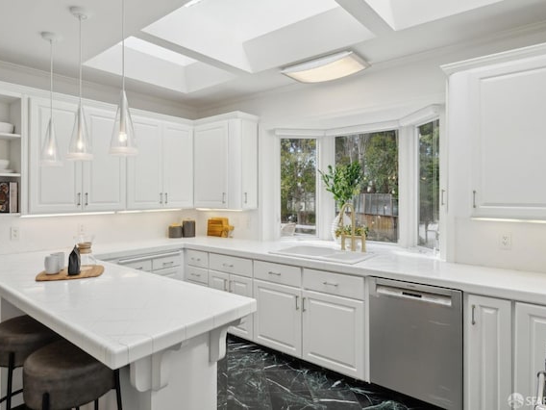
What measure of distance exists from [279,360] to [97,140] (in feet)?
8.29

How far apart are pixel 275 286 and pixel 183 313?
1.56m

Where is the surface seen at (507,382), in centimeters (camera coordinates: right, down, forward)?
(129, 98, 202)

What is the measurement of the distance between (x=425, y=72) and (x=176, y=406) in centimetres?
281

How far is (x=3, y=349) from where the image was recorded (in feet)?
5.83

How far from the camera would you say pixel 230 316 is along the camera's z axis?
1.61 metres

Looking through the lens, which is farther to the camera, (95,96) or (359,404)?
(95,96)

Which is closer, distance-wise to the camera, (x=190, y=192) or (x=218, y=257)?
(x=218, y=257)

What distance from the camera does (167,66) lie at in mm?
3661

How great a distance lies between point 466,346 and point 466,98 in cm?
152

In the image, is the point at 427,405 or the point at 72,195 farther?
the point at 72,195

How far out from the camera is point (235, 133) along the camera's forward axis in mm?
3787

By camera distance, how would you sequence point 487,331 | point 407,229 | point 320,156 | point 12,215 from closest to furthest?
point 487,331, point 12,215, point 407,229, point 320,156

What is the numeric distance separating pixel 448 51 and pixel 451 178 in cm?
103

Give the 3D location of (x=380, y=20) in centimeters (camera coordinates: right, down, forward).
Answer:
(68, -116, 230)

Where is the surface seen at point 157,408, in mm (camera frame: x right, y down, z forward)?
(-466, 818, 1445)

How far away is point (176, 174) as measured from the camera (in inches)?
156

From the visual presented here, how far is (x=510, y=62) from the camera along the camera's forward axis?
2.18 m

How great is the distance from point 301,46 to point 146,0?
4.03 ft

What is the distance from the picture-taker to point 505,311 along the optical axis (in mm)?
2019

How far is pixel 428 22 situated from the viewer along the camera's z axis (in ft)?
7.69

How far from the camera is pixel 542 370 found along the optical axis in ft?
6.51

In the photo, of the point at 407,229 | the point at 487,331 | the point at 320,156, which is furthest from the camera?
the point at 320,156
